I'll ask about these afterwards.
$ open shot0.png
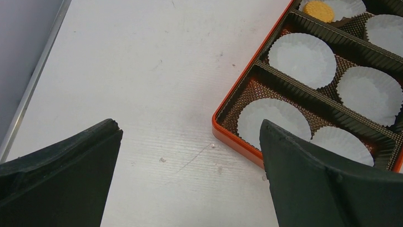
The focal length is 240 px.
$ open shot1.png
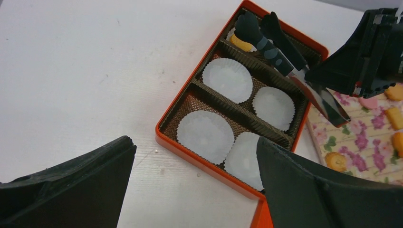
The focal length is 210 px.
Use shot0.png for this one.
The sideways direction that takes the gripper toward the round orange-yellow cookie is right.
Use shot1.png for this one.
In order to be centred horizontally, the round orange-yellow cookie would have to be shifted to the left.
